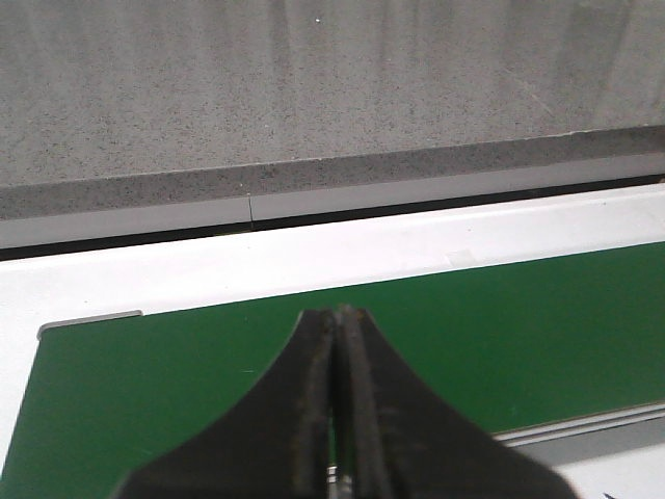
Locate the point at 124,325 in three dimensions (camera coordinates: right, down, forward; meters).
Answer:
(-0.166, 0.079, 0.407)

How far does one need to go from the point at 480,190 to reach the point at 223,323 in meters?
0.373

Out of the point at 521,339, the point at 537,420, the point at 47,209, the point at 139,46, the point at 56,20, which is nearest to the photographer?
the point at 537,420

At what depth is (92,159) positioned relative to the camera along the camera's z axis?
0.537m

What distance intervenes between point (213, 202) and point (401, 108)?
0.839 ft

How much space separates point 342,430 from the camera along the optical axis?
9.2cm

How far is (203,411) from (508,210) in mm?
439

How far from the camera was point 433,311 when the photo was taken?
16.50 inches

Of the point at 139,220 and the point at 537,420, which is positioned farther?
the point at 139,220

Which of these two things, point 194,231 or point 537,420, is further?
point 194,231

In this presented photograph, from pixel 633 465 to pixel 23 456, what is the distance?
1.422 ft

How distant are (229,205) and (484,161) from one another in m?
0.296

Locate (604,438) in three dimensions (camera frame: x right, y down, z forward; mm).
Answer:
(215, 168, 408)

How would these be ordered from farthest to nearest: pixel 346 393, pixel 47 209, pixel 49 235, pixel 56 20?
pixel 56 20, pixel 49 235, pixel 47 209, pixel 346 393

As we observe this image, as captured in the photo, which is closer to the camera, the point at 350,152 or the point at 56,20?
the point at 350,152

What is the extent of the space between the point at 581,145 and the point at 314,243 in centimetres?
33.2

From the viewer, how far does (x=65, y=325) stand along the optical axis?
0.404 metres

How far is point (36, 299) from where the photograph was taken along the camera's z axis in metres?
0.514

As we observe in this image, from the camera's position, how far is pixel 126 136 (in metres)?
0.572

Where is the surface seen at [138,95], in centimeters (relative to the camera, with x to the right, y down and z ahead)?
(-24.7, -16.6, 65.0)

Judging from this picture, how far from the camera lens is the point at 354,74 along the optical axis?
70.6cm

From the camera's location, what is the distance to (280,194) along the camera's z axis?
1.881ft

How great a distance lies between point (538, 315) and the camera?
41.5 centimetres
